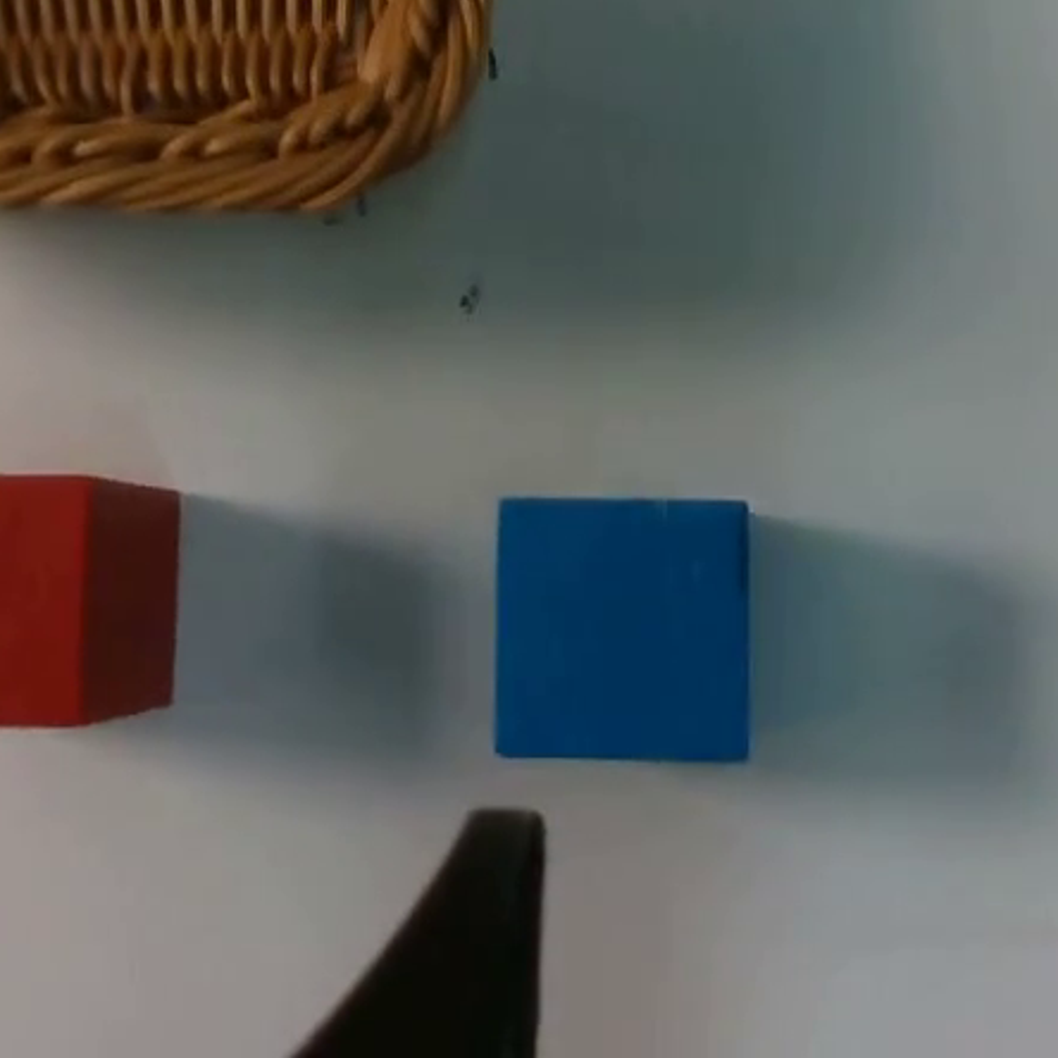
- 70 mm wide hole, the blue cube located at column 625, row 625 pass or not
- yes
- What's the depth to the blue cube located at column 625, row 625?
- 27.8 cm
